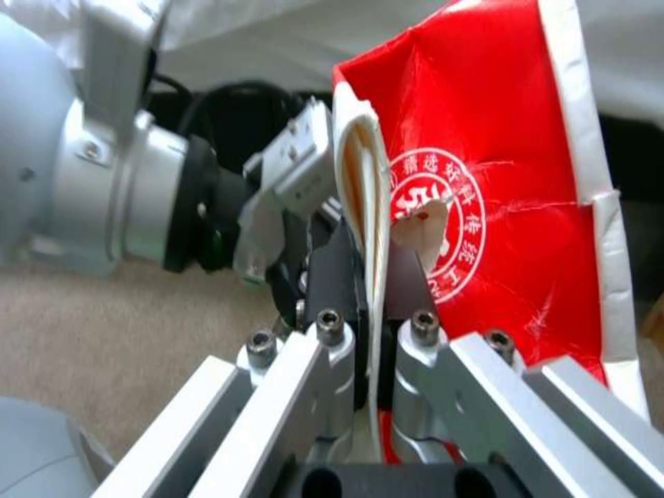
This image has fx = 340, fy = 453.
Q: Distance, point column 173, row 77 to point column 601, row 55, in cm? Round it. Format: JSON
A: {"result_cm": 56}
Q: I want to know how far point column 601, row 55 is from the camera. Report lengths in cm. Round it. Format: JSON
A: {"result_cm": 42}
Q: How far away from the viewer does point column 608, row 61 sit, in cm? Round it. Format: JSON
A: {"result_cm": 42}
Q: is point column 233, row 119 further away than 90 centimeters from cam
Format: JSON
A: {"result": false}
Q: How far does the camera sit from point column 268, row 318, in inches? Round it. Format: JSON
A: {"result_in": 28}
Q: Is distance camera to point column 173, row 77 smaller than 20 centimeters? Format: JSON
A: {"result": false}
